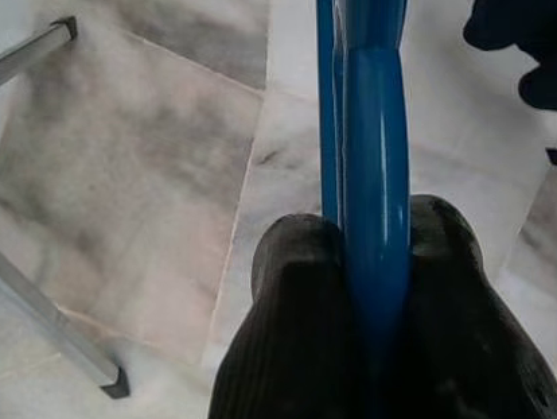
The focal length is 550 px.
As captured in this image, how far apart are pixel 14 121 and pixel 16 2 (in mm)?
158

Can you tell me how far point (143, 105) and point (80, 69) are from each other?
0.313 ft

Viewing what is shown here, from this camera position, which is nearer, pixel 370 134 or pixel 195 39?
pixel 370 134

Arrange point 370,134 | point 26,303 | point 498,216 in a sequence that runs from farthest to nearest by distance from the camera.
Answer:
point 498,216
point 26,303
point 370,134

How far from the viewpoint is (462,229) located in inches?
3.07

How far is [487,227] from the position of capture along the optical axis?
646 mm

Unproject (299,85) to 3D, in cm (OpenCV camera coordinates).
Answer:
(2.7, -15.4, 68.4)

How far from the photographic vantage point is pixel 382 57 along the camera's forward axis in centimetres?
7.1

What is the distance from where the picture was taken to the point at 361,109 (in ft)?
0.231

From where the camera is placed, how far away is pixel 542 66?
1.536 feet

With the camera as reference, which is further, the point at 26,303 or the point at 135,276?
the point at 135,276

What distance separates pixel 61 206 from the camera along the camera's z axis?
0.700 meters

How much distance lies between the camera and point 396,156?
0.227ft

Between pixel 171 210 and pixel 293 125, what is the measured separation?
18.3 centimetres

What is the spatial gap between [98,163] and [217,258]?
0.624ft

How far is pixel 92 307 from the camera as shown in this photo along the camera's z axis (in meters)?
0.683

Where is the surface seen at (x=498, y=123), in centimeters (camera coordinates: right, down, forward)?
(27.1, -10.6, 65.6)
